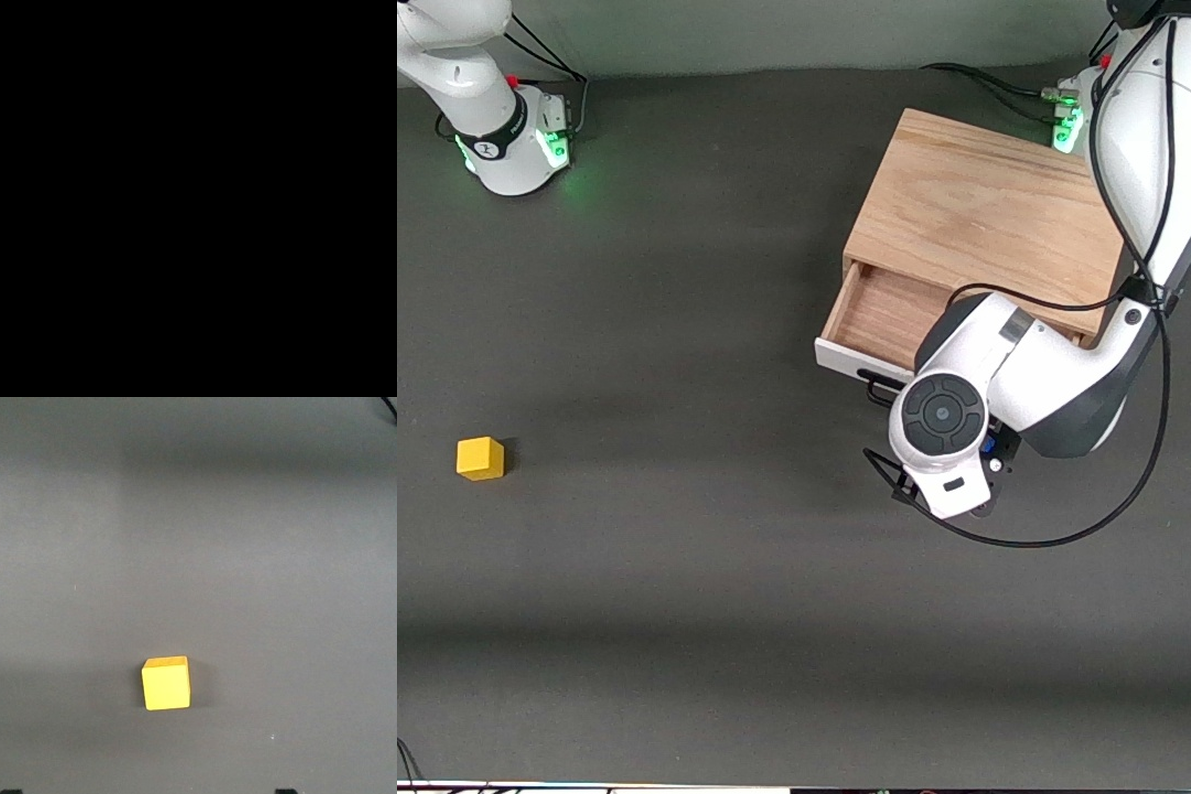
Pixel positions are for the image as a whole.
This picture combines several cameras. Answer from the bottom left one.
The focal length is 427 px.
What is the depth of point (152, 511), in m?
0.500
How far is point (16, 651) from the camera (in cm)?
54.3
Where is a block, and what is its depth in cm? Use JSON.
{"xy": [166, 683], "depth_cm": 48.5}
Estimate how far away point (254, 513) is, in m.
0.494
